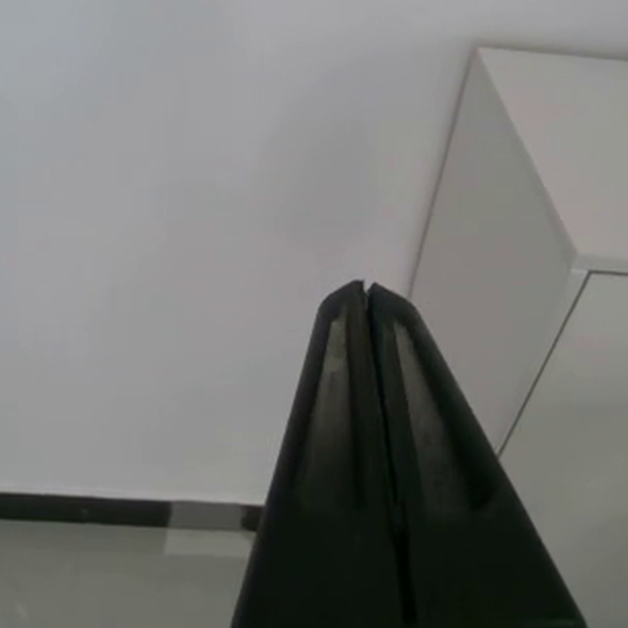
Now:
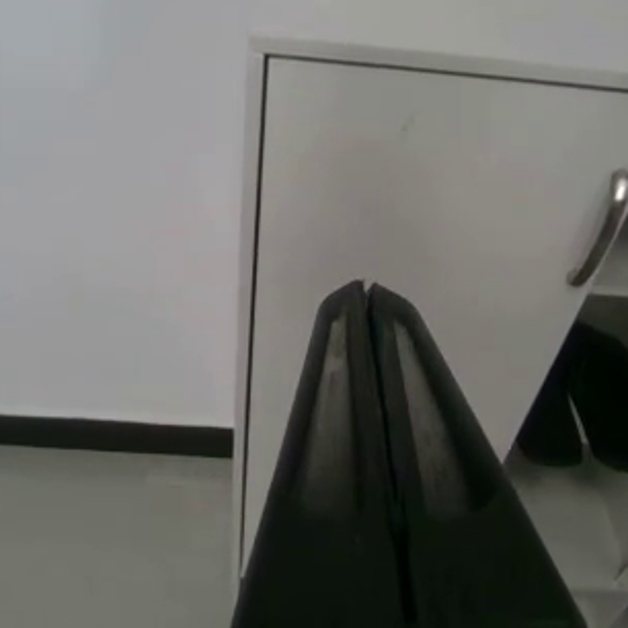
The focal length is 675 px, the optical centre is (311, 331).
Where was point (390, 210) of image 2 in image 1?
out of view
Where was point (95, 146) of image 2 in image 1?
[245, 253]
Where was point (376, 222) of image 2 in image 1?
out of view
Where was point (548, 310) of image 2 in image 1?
out of view
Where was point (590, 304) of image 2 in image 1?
out of view
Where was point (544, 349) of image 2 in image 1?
out of view
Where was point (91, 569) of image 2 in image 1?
out of view
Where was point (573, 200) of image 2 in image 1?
out of view
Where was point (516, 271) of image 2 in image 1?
out of view
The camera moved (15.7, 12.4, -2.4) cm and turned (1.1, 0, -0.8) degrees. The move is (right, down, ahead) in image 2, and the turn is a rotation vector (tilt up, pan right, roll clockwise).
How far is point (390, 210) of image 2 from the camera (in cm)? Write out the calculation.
In image 1: out of view, so can't triangulate
Estimated depth ≈ 40.9 cm
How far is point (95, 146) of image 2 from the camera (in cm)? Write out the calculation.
In image 1: (245, 253)
Lens distortion: small
With the camera's turn undone = (245, 253) rotated by (-1.1, 0, 0.8) degrees = (246, 265)
Disparity in x = 246 - 95 = 151 px
Pixels from centre = 246 - 311 = -65 px
Depth = (focal length · move right - pixels from centre · move ahead) / disparity = (675 · 15.7 - (-65) · (-2.4)) / 151 = (10597.5 - 156) / 151 = 10441.5 / 151 = 69.1 cm
